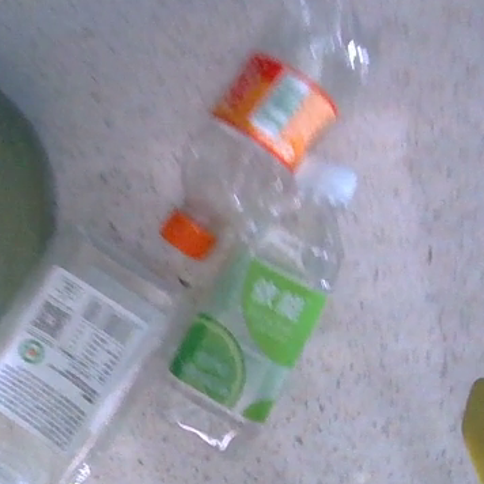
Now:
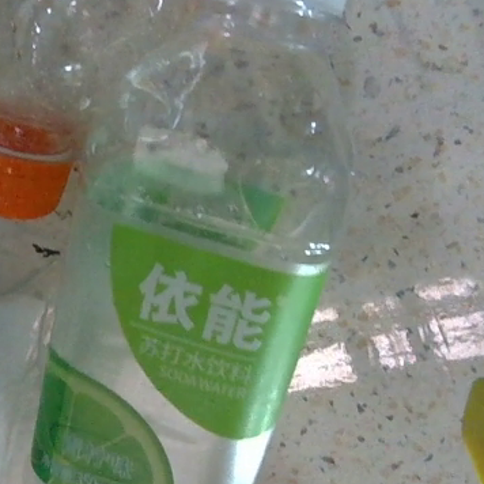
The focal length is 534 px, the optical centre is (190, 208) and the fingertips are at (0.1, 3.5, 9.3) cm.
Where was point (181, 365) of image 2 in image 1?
[264, 323]
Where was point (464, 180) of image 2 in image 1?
[385, 292]
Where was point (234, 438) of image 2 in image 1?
[278, 364]
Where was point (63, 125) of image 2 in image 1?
[217, 223]
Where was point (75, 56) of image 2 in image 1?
[246, 197]
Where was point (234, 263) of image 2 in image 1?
[293, 283]
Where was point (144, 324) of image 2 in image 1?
[252, 303]
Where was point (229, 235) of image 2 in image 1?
[293, 272]
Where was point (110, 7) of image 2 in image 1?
[265, 183]
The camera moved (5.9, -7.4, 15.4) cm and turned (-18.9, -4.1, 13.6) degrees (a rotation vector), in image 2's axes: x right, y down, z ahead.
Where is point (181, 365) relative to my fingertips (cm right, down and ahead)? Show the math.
Same point in image 1: (264, 323)
Lens distortion: small
Corrected for the turn = (264, 323) rotated by (18.9, 4.1, -13.6) degrees = (307, 121)
Shift in y = 121 - 365 = -244 px
Pixels from centre = 121 - 208 = -87 px
Depth = (focal length × move down - pixels from centre × move ahead) / shift = (534 × (-7.4) - (-87) × 15.4) / (-244) = (-3951.6 - (-1339.8)) / (-244) = -2611.8 / (-244) = 10.7 cm
Right of the camera = (x - centre x) × depth / focal length = (181 - 190) × 10.7 / 534 = -0.2 cm
Down from the camera = (y - centre y) × depth / focal length = (365 - 208) × 10.7 / 534 = 3.1 cm
From the fingertips = (right, down, depth) - fingertips = (-0.2, 3.1, 10.7) - (0.1, 3.5, 9.3) = (-0.3, -0.4, 1.4) cm
Is that point where the fingertips would close? maybe
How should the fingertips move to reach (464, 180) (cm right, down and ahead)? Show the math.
Same point in image 1: (385, 292)
Lens distortion: small
Corrected for the turn = (385, 292) rotated by (18.9, 4.1, -13.6) degrees = (427, 60)
Shift in y = 60 - 180 = -120 px
Pixels from centre = 60 - 208 = -148 px
Depth = (focal length × move down - pixels from centre × move ahead) / shift = (534 × (-7.4) - (-148) × 15.4) / (-120) = (-3951.6 - (-2279.2)) / (-120) = -1672.4 / (-120) = 13.9 cm
Right of the camera = (x - centre x) × depth / focal length = (464 - 190) × 13.9 / 534 = 7.1 cm
Down from the camera = (y - centre y) × depth / focal length = (180 - 208) × 13.9 / 534 = -0.7 cm
From the fingertips = (right, down, depth) - fingertips = (7.1, -0.7, 13.9) - (0.1, 3.5, 9.3) = (7.0, -4.2, 4.6) cm
Is that point where the fingertips would close? no
